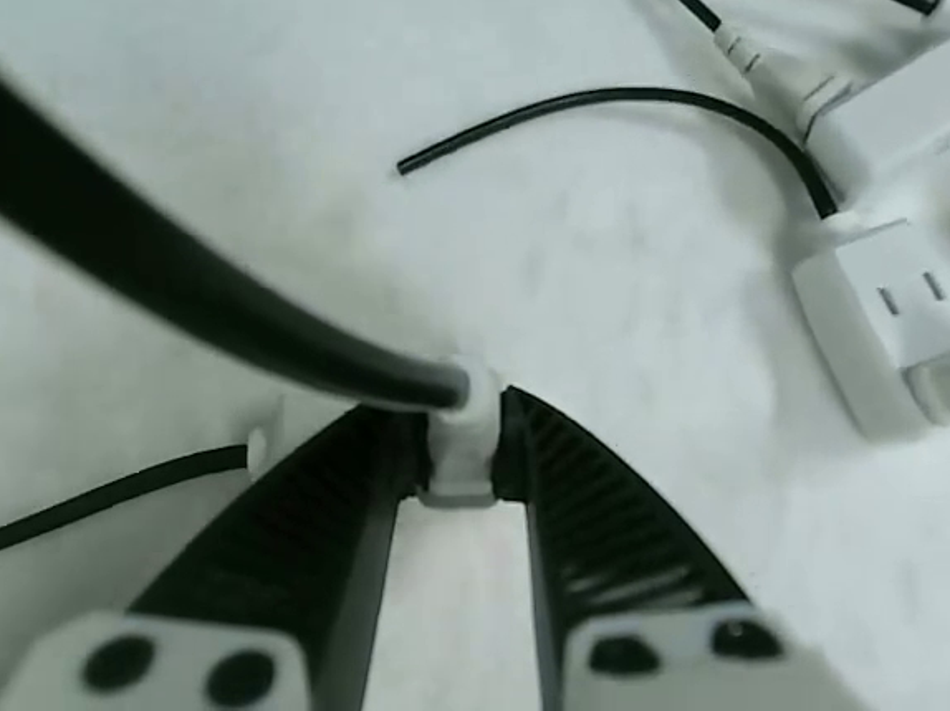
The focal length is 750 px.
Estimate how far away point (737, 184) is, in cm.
20.1
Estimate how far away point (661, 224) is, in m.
0.196
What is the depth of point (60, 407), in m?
0.176
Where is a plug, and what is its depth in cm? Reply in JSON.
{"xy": [455, 460], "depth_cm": 12.4}
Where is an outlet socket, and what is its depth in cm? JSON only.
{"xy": [907, 314], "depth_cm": 16.9}
